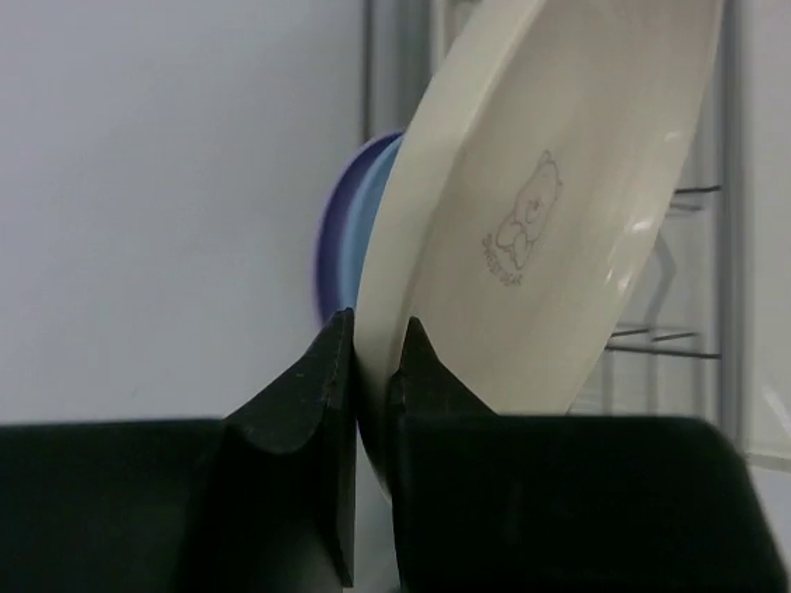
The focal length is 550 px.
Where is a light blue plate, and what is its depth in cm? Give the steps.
Location: (365, 200)
Opposite edges: (340, 297), (380, 152)
Size in pixels = √((380 - 340)² + (297 - 152)²) = 150 px
Real size ≈ 9.0 cm
Depth = focal length × real size / size in pixels = 550 × 9.0 / 150 = 33.0 cm
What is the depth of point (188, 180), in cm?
44.5
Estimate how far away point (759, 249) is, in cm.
37.1
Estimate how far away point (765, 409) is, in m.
0.363
